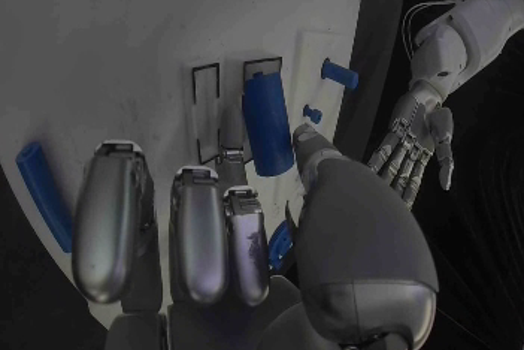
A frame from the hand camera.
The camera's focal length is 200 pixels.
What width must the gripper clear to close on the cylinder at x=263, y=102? Approximately 3 cm.
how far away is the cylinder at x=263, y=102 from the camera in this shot Its depth is about 13 cm.
